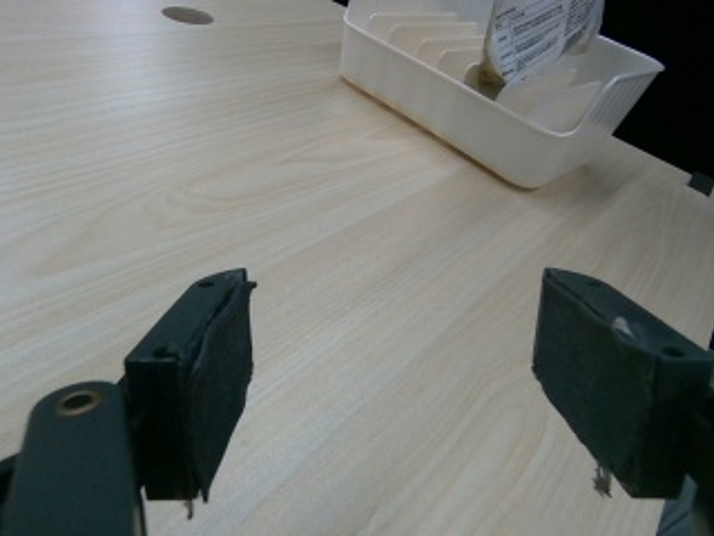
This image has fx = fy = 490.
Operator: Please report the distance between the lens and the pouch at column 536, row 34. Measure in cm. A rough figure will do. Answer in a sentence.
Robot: The pouch at column 536, row 34 appears at a camera distance of 34 centimeters.
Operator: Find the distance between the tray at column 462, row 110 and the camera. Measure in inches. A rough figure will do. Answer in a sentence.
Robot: The distance from the camera to the tray at column 462, row 110 is 14 inches.
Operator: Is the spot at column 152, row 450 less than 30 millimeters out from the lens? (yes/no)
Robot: No.
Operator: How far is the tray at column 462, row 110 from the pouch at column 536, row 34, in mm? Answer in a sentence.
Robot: Going straight from the tray at column 462, row 110 to the pouch at column 536, row 34 covers 72 millimeters.
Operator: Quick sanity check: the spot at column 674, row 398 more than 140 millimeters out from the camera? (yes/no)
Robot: No.
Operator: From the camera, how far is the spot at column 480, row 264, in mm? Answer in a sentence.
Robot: The estimated depth of the spot at column 480, row 264 from the camera is 281 millimeters.
